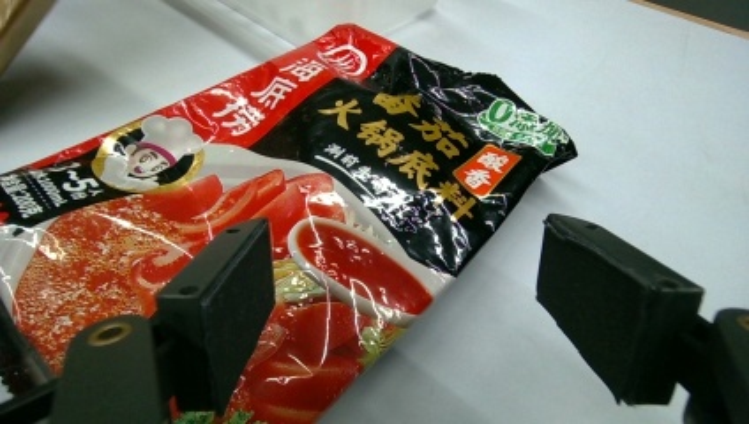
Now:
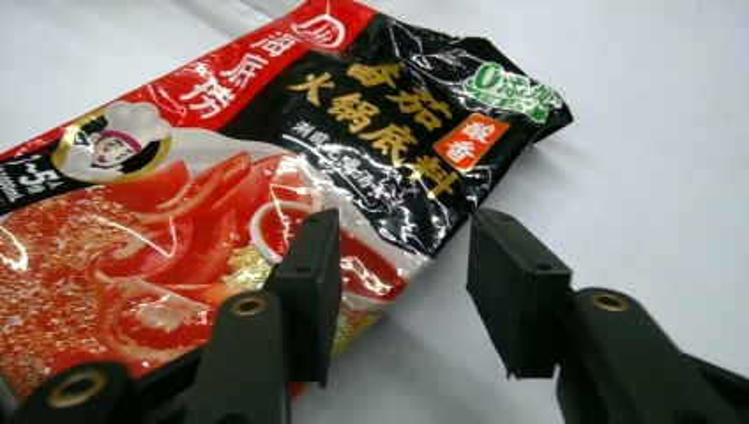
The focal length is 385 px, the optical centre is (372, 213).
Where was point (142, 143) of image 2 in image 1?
[176, 157]
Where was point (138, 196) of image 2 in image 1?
[175, 207]
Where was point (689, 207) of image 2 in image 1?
[680, 239]
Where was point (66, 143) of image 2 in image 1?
[104, 153]
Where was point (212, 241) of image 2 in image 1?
hidden
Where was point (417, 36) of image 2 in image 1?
[435, 70]
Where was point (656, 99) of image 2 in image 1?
[647, 139]
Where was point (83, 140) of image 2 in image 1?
[120, 151]
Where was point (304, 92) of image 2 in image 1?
[334, 117]
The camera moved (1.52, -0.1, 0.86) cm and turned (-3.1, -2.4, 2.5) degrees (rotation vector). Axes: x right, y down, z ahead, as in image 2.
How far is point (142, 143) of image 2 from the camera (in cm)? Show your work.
In image 1: (176, 157)
Lens distortion: small
Without the rotation = (176, 157) rotated by (3.1, 2.4, -2.5) degrees = (192, 145)
Shift in x = 192 - 142 = 50 px
Pixels from centre = 192 - 372 = -180 px
Depth = (focal length · move right - pixels from centre · move ahead) / shift = (385 · 1.52 - (-180) · 0.86) / 50 = (585.2 - (-154.8)) / 50 = 740 / 50 = 14.8 cm
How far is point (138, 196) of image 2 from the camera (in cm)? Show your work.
In image 1: (175, 207)
Lens distortion: small
Without the rotation = (175, 207) rotated by (3.1, 2.4, -2.5) degrees = (194, 195)
Shift in x = 194 - 138 = 56 px
Pixels from centre = 194 - 372 = -178 px
Depth = (focal length · move right - pixels from centre · move ahead) / shift = (385 · 1.52 - (-178) · 0.86) / 56 = (585.2 - (-153.08)) / 56 = 738.28 / 56 = 13.2 cm
